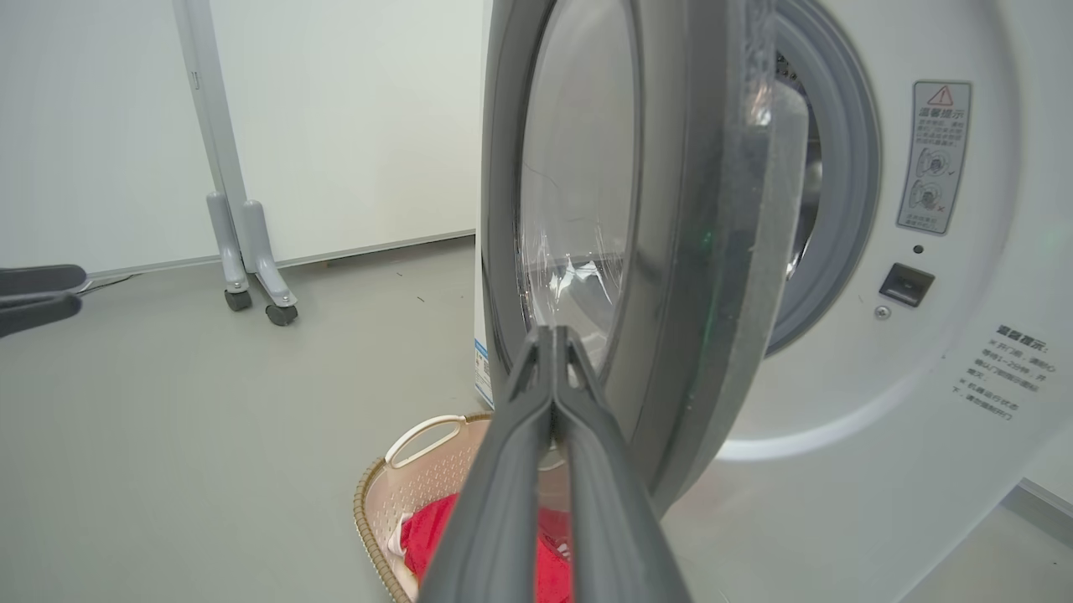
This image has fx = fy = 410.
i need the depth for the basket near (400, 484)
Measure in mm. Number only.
441
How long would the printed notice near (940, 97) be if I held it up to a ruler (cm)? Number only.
7.3
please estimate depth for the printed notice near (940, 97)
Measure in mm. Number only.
191
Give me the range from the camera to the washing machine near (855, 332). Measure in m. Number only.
0.247
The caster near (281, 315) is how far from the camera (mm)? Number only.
940
